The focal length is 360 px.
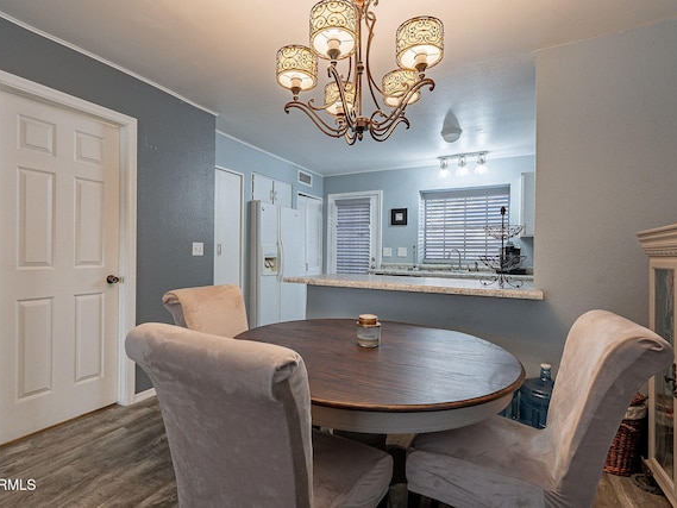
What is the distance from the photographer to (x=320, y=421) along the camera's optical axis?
102 cm

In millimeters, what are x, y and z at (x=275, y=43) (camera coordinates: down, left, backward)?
(-1244, 374, -2112)

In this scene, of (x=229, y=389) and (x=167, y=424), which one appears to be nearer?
(x=229, y=389)

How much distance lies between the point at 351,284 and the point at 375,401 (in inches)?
62.2

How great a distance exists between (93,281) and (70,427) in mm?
904

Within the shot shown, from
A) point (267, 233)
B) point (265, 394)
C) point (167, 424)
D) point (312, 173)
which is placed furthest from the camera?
point (312, 173)

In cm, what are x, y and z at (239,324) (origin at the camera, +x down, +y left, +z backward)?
(40, 56, -202)

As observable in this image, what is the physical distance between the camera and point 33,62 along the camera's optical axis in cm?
198

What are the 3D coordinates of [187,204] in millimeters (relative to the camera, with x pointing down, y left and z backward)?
(-410, 1245, -2922)

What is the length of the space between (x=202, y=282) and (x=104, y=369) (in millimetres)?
962

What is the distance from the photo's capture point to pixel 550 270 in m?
2.18

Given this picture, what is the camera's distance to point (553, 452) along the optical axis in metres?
1.14

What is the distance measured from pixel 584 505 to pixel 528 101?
9.25 ft

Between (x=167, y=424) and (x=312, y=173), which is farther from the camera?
(x=312, y=173)

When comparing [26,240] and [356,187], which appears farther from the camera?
[356,187]

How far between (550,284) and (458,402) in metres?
1.52

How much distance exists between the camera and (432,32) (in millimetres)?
1361

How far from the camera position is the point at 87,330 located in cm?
233

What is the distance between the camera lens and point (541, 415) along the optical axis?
2009 mm

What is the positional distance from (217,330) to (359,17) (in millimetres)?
1616

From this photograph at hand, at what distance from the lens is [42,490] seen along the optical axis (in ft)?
5.24

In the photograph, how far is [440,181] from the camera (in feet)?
15.9

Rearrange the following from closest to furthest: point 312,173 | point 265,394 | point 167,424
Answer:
point 265,394 → point 167,424 → point 312,173
